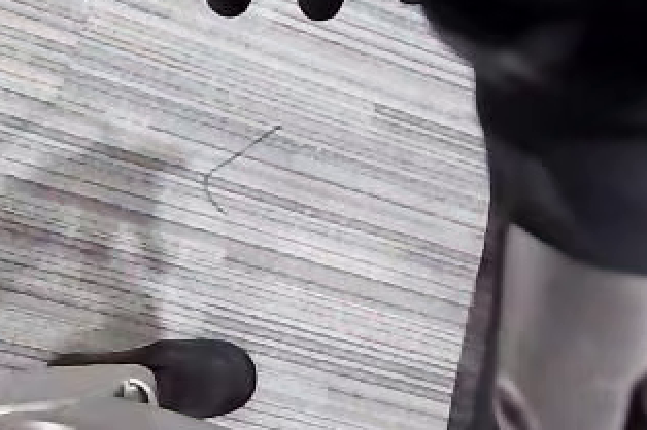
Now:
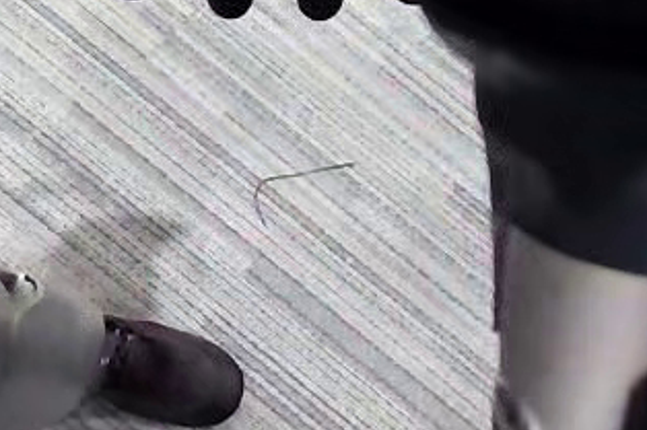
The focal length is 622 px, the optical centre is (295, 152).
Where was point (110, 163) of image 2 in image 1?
[65, 217]
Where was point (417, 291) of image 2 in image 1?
[373, 214]
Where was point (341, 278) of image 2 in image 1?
[305, 231]
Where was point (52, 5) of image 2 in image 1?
out of view
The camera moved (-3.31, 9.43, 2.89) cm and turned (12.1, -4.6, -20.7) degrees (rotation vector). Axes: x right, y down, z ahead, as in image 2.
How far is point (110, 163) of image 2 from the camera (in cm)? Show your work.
In image 1: (65, 217)
Lens distortion: small
Corrected for the turn = (65, 217) rotated by (-12.1, 4.6, 20.7) degrees = (82, 269)
Parallax in y = 269 − 163 = 106 px
Pixels from centre = 269 − 152 = 117 px
Depth = (focal length × move down − pixels from centre × move ahead) ÷ parallax = (622 × 9.43 − 117 × 2.89) ÷ 106 = (5865.46 − 338.13) ÷ 106 = 5527.33 ÷ 106 = 52.1 cm
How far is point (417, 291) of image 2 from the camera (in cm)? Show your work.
In image 1: (373, 214)
Lens distortion: small
Corrected for the turn = (373, 214) rotated by (-12.1, 4.6, 20.7) degrees = (375, 385)
Parallax in y = 385 − 291 = 94 px
Pixels from centre = 385 − 152 = 233 px
Depth = (focal length × move down − pixels from centre × move ahead) ÷ parallax = (622 × 9.43 − 233 × 2.89) ÷ 94 = (5865.46 − 673.37) ÷ 94 = 5192.09 ÷ 94 = 55.2 cm
